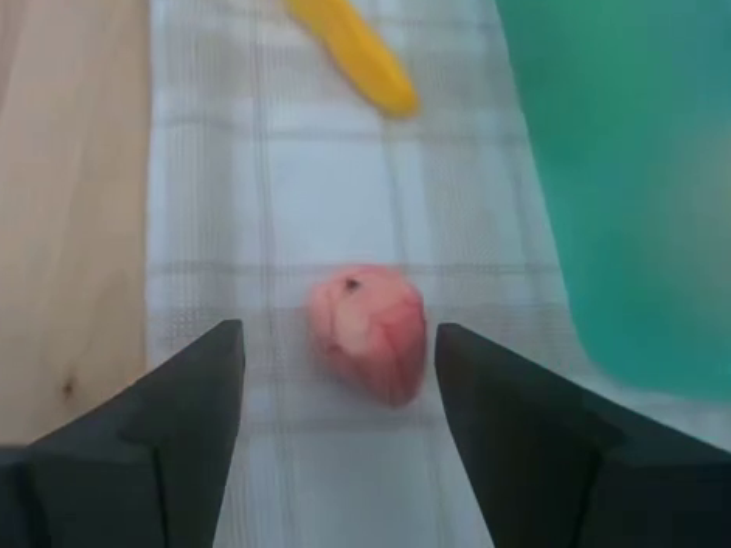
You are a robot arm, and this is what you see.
### How far away from the fingertips is the pink fruit at (367, 305), in cm? Round it.
Roughly 1cm

